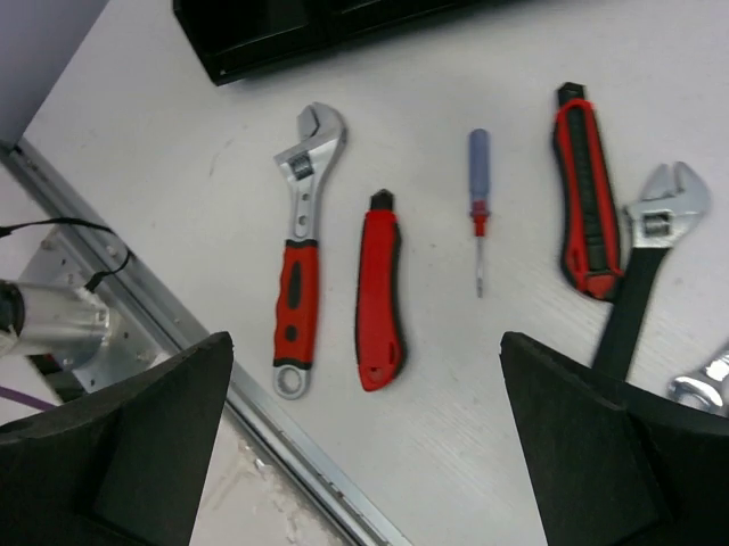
the wrench at (699, 386) depth along approach from the gripper tips (centimeters): 5.4
the spanner at (304, 164) depth along approach from the gripper tips (centimeters): 24.9
the blue screwdriver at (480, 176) depth along approach from the gripper tips (centimeters): 20.0
the spanner at (304, 164) horizontal side vs hand: left
the blue screwdriver lateral offset from jaws (centimeters; positive means right): 8.7
